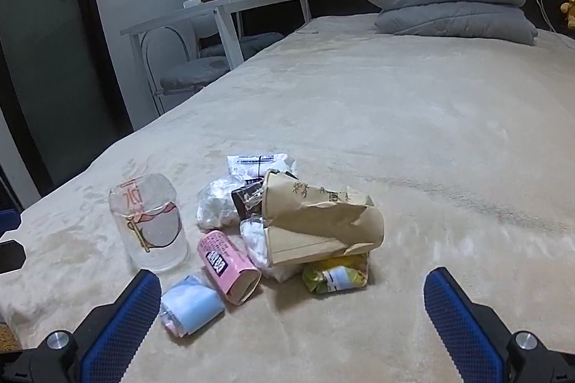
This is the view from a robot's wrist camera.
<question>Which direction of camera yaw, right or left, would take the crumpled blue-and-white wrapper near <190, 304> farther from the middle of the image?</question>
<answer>Right.</answer>
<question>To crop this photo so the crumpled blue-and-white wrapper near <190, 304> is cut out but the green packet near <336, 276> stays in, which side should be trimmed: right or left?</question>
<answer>Left.</answer>
